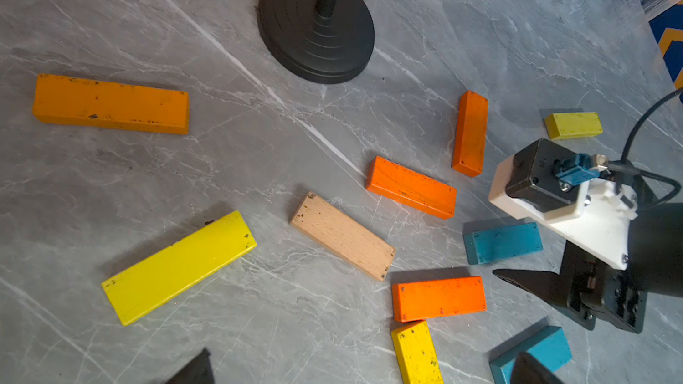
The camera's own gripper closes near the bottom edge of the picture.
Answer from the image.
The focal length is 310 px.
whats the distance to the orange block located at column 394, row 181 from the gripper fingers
19.8 cm
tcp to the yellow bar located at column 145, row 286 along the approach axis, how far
8.8 cm
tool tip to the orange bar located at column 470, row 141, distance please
27.9 cm
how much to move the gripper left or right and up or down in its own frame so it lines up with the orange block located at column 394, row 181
right: 2.7 cm, down: 2.8 cm
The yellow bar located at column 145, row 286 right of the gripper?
no
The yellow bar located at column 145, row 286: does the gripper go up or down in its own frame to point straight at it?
down
